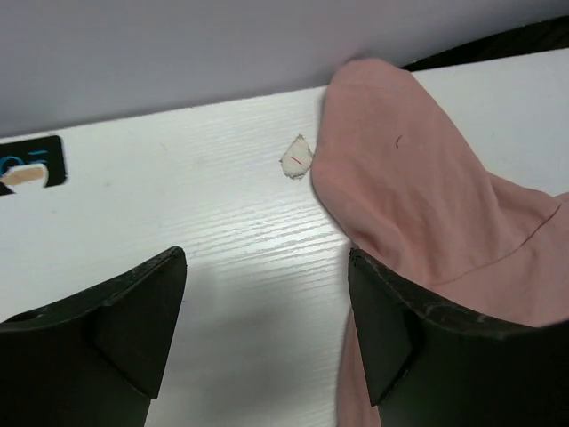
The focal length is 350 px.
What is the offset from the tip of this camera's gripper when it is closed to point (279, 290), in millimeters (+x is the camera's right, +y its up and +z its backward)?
(7, -32, -80)

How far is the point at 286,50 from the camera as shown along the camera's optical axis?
234 mm

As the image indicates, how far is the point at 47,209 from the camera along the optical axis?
224mm

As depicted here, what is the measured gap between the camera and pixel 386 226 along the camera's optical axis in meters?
0.23

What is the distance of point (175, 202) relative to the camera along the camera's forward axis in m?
0.23

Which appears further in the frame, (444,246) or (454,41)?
(454,41)

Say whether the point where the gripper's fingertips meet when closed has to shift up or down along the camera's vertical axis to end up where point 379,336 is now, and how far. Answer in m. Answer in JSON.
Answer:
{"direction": "down", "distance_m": 0.019}

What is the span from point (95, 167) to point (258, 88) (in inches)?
4.93

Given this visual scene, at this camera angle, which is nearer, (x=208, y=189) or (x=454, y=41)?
(x=208, y=189)

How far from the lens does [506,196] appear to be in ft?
0.81

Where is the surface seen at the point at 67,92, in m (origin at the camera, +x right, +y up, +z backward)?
(-0.129, 0.076, -0.212)

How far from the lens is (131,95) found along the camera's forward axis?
23.1cm

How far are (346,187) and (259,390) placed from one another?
14.4cm

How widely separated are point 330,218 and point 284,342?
87 mm

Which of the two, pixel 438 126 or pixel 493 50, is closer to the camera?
pixel 438 126

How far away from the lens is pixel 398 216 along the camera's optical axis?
0.24 metres

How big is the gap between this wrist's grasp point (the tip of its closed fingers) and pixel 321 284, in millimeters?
95

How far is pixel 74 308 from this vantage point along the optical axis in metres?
0.08

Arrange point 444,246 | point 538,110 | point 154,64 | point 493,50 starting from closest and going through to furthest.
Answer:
point 154,64
point 444,246
point 538,110
point 493,50

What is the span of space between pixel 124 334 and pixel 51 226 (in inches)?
6.68

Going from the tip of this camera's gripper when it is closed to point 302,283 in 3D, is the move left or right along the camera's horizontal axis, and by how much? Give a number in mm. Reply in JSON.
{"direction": "right", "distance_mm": 22}

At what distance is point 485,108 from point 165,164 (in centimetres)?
24.3

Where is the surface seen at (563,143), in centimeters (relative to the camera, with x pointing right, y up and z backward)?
(22.2, 5.7, -26.8)

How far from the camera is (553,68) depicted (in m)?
0.28

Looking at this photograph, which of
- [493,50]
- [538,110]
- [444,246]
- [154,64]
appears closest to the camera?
[154,64]

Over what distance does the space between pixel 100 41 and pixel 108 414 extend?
0.591 feet

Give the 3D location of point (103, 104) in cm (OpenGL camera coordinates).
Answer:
(-11.6, 7.5, -23.0)
